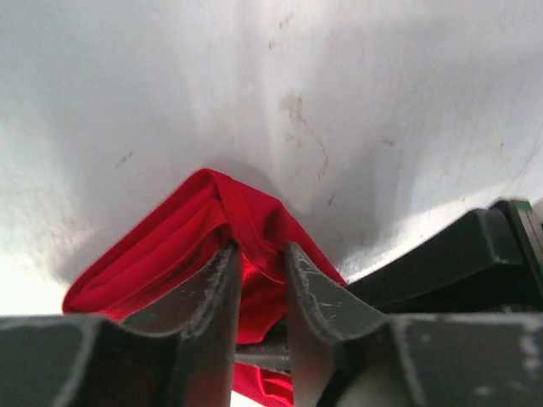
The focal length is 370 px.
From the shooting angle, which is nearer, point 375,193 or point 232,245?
point 232,245

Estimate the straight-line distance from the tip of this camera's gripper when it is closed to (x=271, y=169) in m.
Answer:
0.033

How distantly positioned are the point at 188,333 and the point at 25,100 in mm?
84

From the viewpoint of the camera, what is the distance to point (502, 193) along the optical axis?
23.9 centimetres

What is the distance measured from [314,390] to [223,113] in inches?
3.62

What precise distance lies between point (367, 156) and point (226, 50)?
3.26 inches

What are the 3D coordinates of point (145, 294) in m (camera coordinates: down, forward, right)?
(0.033, 0.132, -0.046)

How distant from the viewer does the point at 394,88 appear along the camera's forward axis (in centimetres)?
15.5

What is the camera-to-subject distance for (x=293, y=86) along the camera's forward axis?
13.4 centimetres

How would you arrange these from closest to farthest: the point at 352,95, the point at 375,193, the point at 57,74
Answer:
the point at 57,74, the point at 352,95, the point at 375,193

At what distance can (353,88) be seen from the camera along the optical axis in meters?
0.146

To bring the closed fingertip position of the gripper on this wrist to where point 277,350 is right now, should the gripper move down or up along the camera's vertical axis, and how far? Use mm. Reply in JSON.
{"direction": "down", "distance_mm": 46}

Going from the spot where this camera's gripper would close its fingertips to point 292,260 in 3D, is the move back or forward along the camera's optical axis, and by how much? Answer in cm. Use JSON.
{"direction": "back", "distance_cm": 3.1}

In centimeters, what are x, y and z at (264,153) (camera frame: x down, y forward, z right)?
(-2.0, 14.2, -0.3)

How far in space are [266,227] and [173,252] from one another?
0.124ft

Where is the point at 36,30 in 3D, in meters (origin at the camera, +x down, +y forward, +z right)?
(-0.045, 0.093, -0.061)

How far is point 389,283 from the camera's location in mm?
143

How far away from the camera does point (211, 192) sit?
132mm

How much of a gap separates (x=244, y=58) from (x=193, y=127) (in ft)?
0.094

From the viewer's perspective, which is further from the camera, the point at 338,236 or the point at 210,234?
the point at 338,236

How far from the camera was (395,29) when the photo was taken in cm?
14.1

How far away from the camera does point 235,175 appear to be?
0.463 ft

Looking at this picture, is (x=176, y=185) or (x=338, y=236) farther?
(x=338, y=236)

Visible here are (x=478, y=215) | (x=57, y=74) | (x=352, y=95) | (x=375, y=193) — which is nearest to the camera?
(x=57, y=74)

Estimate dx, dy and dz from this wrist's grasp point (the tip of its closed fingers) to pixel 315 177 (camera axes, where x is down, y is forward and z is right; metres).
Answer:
(-0.030, 0.011, 0.024)

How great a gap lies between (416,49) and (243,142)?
3.22 inches

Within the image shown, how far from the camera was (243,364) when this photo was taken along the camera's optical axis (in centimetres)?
17.5
